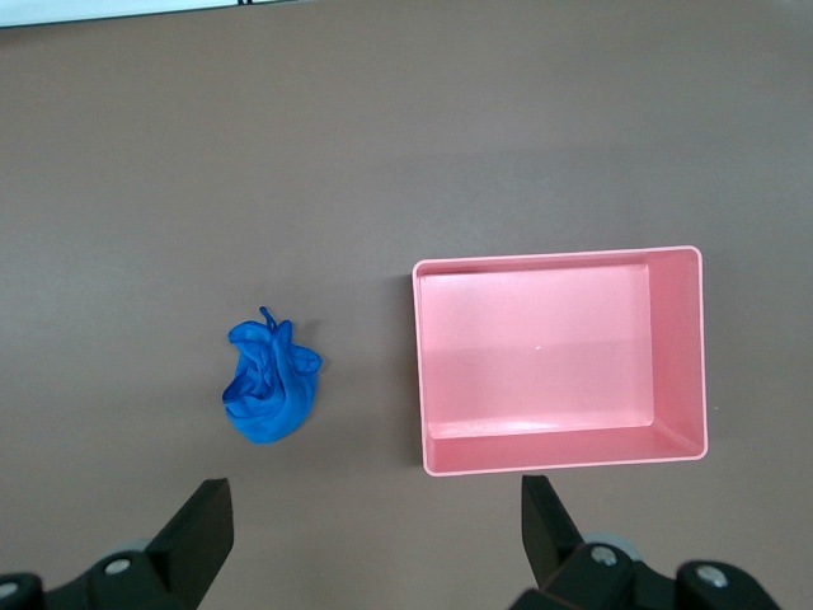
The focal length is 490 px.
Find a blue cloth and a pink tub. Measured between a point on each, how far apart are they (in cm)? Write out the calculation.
Blue cloth: at (269, 394), depth ≈ 60.8 cm
Pink tub: at (560, 361), depth ≈ 63.8 cm
Offset in the image plane ≈ 37.1 cm
Depth offset = 63.8 - 60.8 = 3.0 cm
Distance = √(offset in the image plane² + depth offset²) = √(37.1² + 3.0²) = 37.2 cm
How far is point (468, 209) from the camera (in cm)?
63.2
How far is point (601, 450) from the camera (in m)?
0.589
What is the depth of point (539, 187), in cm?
63.1
